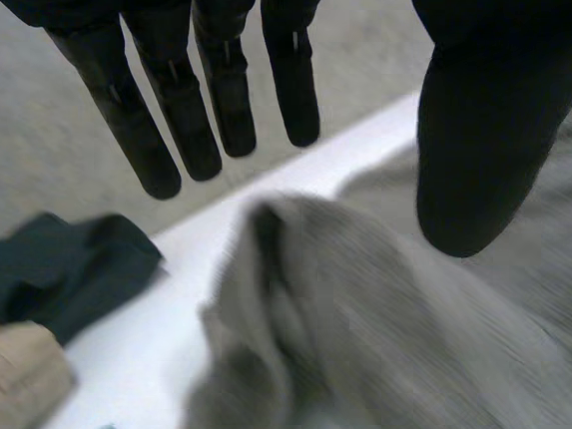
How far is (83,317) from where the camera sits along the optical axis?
0.429 metres

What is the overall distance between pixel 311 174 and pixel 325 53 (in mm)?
297

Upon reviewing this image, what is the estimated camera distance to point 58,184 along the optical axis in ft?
2.017

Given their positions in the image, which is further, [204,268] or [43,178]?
[43,178]

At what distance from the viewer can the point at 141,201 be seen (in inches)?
26.55

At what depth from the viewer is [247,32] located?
0.703m

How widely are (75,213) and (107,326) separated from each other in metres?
0.281

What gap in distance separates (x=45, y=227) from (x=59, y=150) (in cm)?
18.7

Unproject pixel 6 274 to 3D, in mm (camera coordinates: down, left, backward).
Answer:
(58, 269, -372)

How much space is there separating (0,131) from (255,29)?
0.440m

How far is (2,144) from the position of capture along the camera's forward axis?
57.4cm

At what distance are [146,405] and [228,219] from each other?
1.097 feet

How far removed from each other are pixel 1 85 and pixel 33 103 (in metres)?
0.043

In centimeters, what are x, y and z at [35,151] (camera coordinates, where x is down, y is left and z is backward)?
(-9.7, 38.2, -59.4)

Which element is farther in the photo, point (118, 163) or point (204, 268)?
point (118, 163)

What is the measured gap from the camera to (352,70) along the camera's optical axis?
813mm

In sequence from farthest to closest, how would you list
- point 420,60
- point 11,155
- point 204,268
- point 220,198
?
1. point 420,60
2. point 220,198
3. point 11,155
4. point 204,268

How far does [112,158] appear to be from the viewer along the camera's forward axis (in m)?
0.643

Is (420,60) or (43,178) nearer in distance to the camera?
(43,178)

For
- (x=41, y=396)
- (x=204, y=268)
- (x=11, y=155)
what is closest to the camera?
(x=41, y=396)

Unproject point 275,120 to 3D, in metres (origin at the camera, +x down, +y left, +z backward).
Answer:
(-0.181, 0.021, -0.758)

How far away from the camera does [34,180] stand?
0.600 meters

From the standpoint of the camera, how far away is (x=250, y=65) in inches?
28.26
